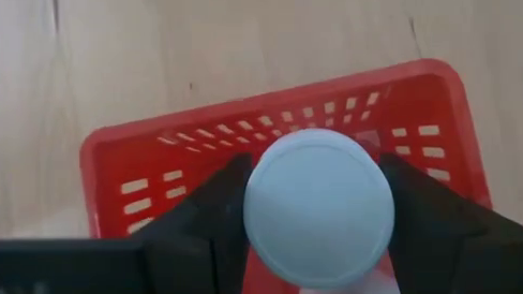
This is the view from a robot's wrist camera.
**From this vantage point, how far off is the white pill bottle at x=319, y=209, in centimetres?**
I'd say 6.9 cm.

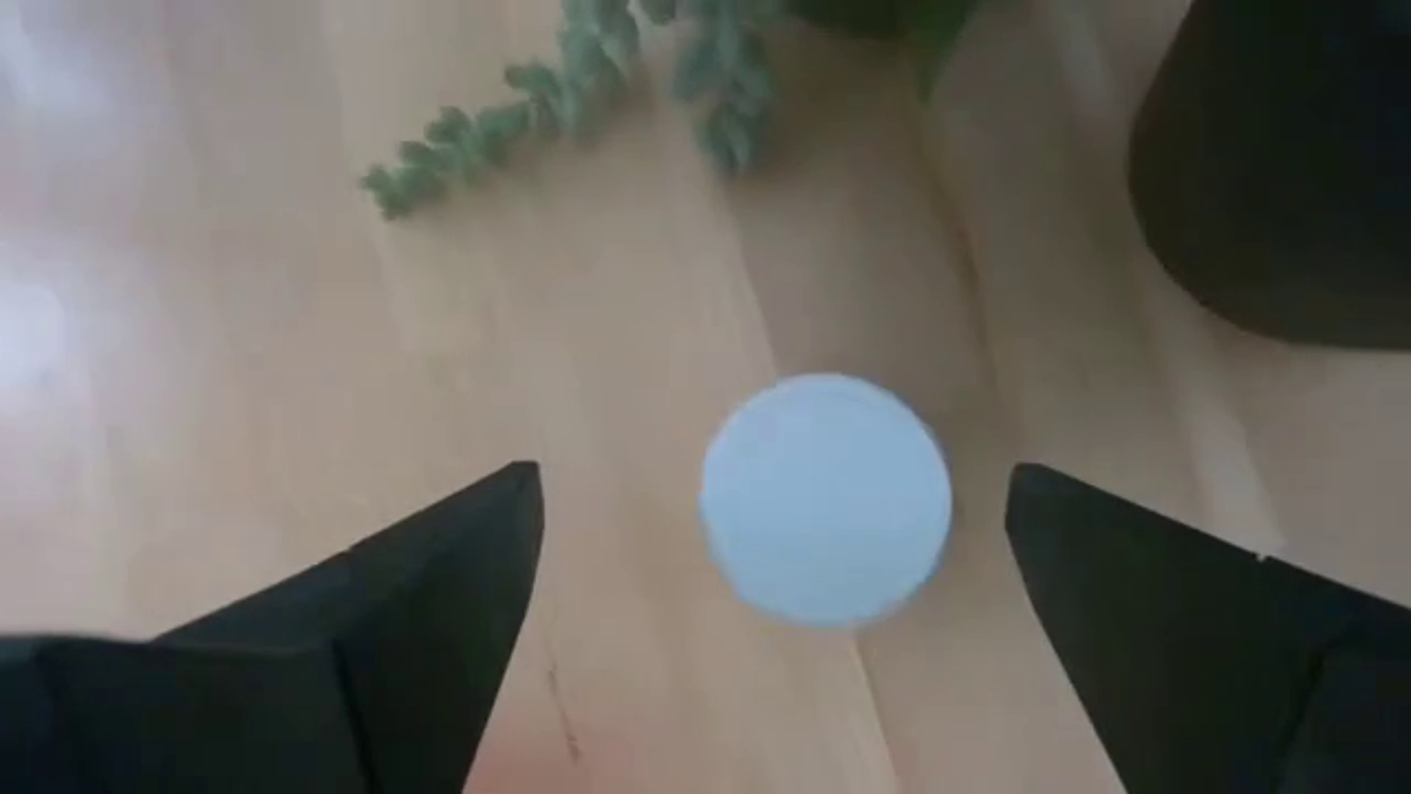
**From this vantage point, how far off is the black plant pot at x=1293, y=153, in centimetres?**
I'd say 10.5 cm.

